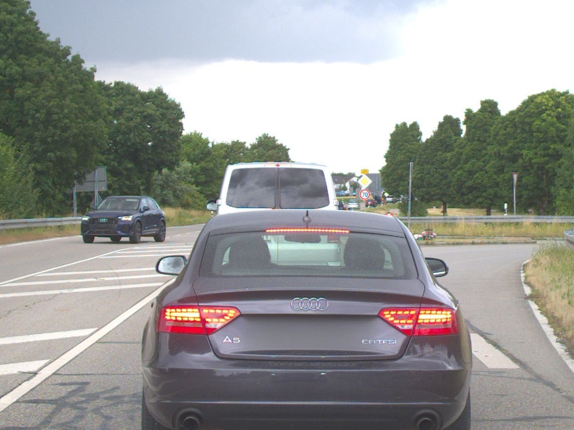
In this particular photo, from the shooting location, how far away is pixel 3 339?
608 inches

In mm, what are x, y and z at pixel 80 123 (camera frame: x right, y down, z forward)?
(-9893, -4356, 72183)

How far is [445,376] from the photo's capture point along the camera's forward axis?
7.46 meters

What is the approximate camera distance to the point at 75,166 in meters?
75.5

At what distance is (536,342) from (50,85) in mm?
59615

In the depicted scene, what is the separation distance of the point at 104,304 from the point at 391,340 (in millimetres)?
13128

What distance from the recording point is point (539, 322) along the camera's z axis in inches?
692

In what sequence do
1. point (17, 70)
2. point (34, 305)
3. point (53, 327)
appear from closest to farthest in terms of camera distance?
point (53, 327) → point (34, 305) → point (17, 70)

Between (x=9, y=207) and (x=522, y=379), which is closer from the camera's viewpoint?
(x=522, y=379)

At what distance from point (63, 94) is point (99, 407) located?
63099mm

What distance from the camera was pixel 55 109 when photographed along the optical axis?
2824 inches

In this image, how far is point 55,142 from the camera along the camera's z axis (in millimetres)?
72202

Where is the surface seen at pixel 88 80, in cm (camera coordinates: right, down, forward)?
(-971, -655, 7403)

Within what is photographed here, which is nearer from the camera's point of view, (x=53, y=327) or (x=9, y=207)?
(x=53, y=327)

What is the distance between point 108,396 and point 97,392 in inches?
6.1

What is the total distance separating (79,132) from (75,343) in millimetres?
57696

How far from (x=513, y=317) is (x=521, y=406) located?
7.69 metres

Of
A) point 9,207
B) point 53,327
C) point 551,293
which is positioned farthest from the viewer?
point 9,207

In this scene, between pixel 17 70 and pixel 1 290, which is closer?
pixel 1 290

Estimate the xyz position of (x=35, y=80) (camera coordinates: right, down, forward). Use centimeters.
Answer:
(-1214, -649, 7310)

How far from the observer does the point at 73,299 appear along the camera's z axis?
2114 cm

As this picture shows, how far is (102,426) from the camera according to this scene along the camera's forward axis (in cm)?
988

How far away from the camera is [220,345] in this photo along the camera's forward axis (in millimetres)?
7519
